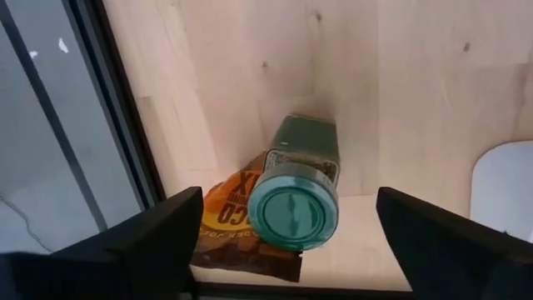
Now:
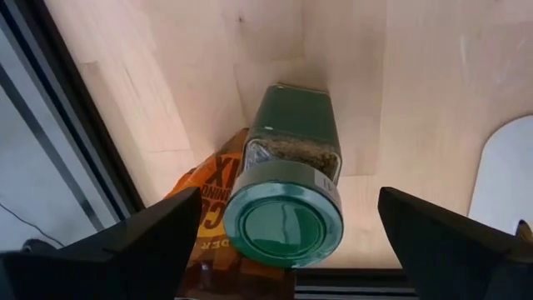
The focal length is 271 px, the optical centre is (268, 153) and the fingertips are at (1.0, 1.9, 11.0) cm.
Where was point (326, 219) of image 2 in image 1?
[325, 206]
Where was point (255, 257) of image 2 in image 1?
[271, 241]
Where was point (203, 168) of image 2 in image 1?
[230, 181]
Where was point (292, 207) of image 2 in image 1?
[300, 195]
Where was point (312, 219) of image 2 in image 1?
[314, 206]
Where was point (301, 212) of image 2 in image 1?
[306, 199]
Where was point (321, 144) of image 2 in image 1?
[324, 155]
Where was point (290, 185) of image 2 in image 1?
[298, 178]
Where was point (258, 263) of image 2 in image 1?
[273, 247]
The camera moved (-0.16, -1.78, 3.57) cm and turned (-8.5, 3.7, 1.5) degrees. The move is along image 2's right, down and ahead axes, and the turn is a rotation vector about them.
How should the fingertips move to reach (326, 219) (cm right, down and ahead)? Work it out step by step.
Match in image 1: (325, 206)
Lens distortion: small
With the camera's turn undone = (325, 206) rotated by (8.5, -3.7, -1.5) degrees = (307, 164)
Shift in y = 164 - 219 = -55 px
Pixels from centre = 164 - 153 = 11 px
Depth = (focal length * move down - pixels from centre * move ahead) / shift = (271 * (-1.78) - 11 * 3.57) / (-55) = (-482.38 - 39.27) / (-55) = -521.65 / (-55) = 9.5 cm
Right of the camera = (x - centre x) * depth / focal length = (326 - 268) * 9.5 / 271 = 2.0 cm
Down from the camera = (y - centre y) * depth / focal length = (219 - 153) * 9.5 / 271 = 2.3 cm
Offset = (right, down, depth) - fingertips = (2.0, 2.3, 9.5) - (1.0, 1.9, 11.0) = (1.0, 0.4, -1.5) cm
Would closing now pinch that exact spot? yes
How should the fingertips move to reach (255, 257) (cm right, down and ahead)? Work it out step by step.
Match in image 1: (271, 241)
Lens distortion: small
With the camera's turn undone = (271, 241) rotated by (8.5, -3.7, -1.5) degrees = (255, 198)
Shift in y = 198 - 257 = -59 px
Pixels from centre = 198 - 153 = 45 px
Depth = (focal length * move down - pixels from centre * move ahead) / shift = (271 * (-1.78) - 45 * 3.57) / (-59) = (-482.38 - 160.65) / (-59) = -643.03 / (-59) = 10.9 cm
Right of the camera = (x - centre x) * depth / focal length = (255 - 268) * 10.9 / 271 = -0.5 cm
Down from the camera = (y - centre y) * depth / focal length = (257 - 153) * 10.9 / 271 = 4.2 cm
Offset = (right, down, depth) - fingertips = (-0.5, 4.2, 10.9) - (1.0, 1.9, 11.0) = (-1.5, 2.3, -0.1) cm
Would closing now pinch that exact spot? no
